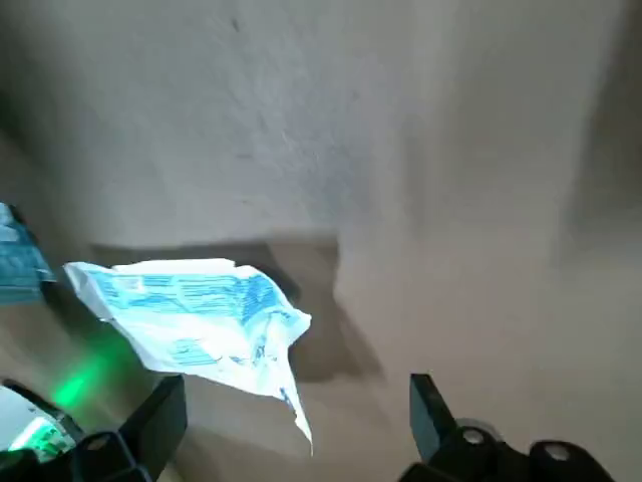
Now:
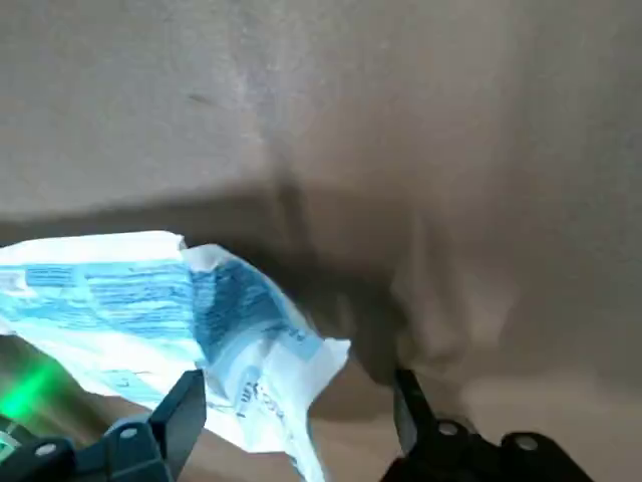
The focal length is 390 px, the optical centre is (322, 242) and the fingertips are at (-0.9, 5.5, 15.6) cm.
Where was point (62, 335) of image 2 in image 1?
[154, 317]
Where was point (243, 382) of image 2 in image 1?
[256, 345]
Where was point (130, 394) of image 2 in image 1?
[185, 359]
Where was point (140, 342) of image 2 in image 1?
[202, 319]
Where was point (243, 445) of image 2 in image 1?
[254, 390]
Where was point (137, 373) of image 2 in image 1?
[196, 340]
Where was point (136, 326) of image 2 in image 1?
[202, 309]
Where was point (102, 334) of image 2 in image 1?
[180, 315]
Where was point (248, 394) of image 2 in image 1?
[259, 353]
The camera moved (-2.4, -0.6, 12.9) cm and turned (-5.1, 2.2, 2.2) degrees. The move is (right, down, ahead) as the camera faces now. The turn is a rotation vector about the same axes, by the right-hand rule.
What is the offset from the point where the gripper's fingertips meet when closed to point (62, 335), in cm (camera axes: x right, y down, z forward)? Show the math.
Same point in image 1: (154, 317)
Lens distortion: small
With the camera's turn undone = (154, 317) rotated by (5.1, -2.2, -2.2) degrees = (141, 289)
Disparity in x = 141 - 62 = 79 px
Pixels from centre = 141 - 322 = -181 px
Depth = (focal length * move right - pixels from centre * move ahead) / disparity = (390 * (-2.4) - (-181) * 12.9) / 79 = (-936 - (-2334.9)) / 79 = 1398.9 / 79 = 17.7 cm
Right of the camera ≈ -12.0 cm
Down from the camera ≈ 4.3 cm
Offset = (right, down, depth) - fingertips = (-12.0, 4.3, 17.7) - (-0.9, 5.5, 15.6) = (-11.1, -1.2, 2.1) cm
Between the fingers? no
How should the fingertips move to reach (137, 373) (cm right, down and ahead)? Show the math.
Same point in image 1: (196, 340)
Lens distortion: small
With the camera's turn undone = (196, 340) rotated by (5.1, -2.2, -2.2) degrees = (185, 310)
Disparity in y = 310 - 373 = -63 px
Pixels from centre = 310 - 242 = 68 px
Depth = (focal length * move down - pixels from centre * move ahead) / disparity = (390 * (-0.6) - 68 * 12.9) / (-63) = (-234 - 877.2) / (-63) = -1111.2 / (-63) = 17.6 cm
Right of the camera = (x - centre x) * depth / focal length = (137 - 322) * 17.6 / 390 = -8.3 cm
Down from the camera = (y - centre y) * depth / focal length = (373 - 242) * 17.6 / 390 = 5.9 cm
Offset = (right, down, depth) - fingertips = (-8.3, 5.9, 17.6) - (-0.9, 5.5, 15.6) = (-7.4, 0.4, 2.0) cm
Between the fingers? no
